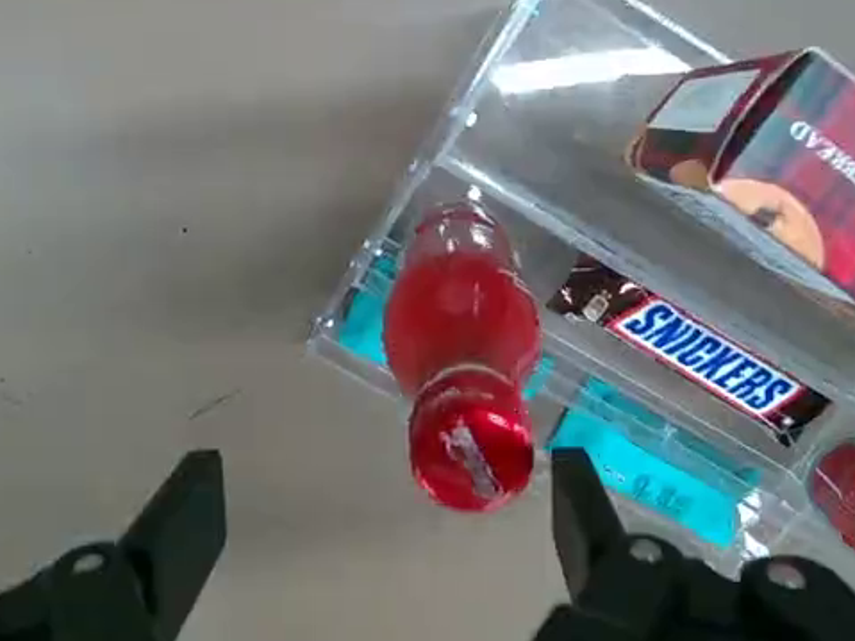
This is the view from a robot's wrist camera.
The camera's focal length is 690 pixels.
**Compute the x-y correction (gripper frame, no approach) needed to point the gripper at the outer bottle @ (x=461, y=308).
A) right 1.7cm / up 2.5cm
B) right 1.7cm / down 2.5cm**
A

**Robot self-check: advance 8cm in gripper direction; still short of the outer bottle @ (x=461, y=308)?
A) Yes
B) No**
B

